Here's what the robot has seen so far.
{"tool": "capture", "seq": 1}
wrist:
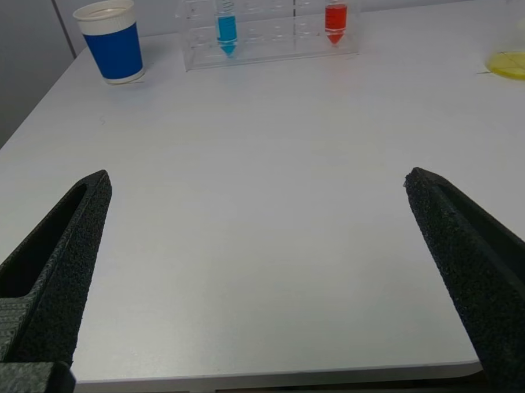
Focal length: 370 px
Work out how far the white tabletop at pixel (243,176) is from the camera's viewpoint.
It's roughly 33.0 centimetres from the lens.
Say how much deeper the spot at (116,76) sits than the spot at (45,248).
Close to 40.4 centimetres.
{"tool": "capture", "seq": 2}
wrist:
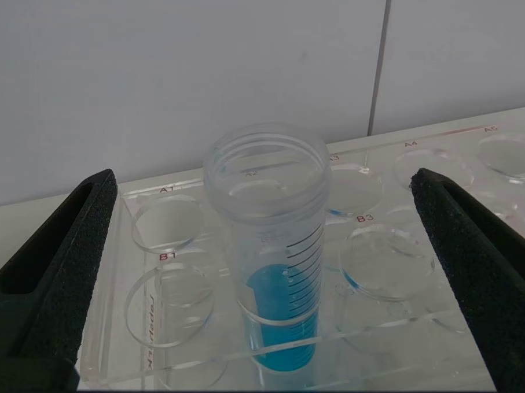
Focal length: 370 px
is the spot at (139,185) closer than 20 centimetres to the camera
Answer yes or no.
no
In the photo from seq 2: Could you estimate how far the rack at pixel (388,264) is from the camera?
Looks like 20.6 centimetres.
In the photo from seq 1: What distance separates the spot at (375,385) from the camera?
About 21.0 centimetres from the camera.
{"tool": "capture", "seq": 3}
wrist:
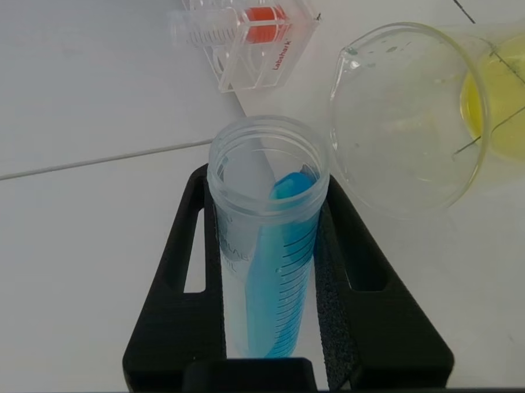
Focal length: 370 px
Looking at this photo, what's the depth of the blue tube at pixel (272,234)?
Maybe 10.7 centimetres.
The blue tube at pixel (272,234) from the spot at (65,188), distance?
Just about 33.0 centimetres.
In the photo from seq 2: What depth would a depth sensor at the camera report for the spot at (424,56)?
Maybe 27.5 centimetres.
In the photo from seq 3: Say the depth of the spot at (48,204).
The depth is 35.2 centimetres.
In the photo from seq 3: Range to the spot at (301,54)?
It's about 34.6 centimetres away.
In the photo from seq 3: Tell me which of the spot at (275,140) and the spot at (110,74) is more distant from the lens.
The spot at (110,74), by depth.
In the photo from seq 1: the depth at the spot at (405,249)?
The depth is 26.2 centimetres.
